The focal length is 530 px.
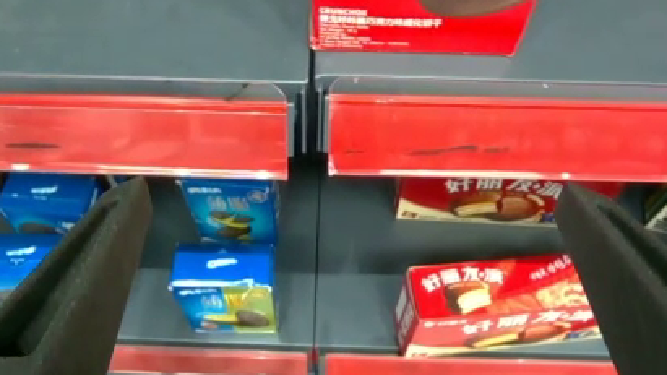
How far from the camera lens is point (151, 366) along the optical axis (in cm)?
55.0

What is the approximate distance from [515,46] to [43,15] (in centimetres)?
21.8

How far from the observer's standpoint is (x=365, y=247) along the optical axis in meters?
0.616

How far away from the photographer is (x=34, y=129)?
0.233 metres

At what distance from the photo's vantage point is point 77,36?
0.241 metres

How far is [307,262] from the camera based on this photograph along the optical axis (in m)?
0.605

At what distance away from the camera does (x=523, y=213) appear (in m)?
0.616

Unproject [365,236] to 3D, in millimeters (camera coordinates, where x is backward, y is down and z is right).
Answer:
(-624, 58, 38)

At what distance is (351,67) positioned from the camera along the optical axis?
0.758ft

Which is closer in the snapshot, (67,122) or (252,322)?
(67,122)

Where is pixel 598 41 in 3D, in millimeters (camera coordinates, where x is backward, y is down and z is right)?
(-243, -66, 119)

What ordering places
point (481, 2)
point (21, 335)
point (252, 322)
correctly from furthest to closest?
point (252, 322) → point (481, 2) → point (21, 335)

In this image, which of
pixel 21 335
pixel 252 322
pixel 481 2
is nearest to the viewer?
pixel 21 335

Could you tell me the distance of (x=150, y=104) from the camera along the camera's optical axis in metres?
0.228

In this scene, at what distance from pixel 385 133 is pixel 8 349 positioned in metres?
0.179

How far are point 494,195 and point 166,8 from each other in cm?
43.6

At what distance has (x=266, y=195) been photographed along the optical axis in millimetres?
523

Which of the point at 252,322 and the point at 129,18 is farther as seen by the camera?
the point at 252,322

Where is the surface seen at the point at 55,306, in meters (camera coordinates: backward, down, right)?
(-0.084, 0.019, -0.045)

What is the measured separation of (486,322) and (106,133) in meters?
0.372

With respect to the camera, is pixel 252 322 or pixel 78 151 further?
pixel 252 322

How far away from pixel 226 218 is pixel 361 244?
163mm

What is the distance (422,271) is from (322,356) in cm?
15.2
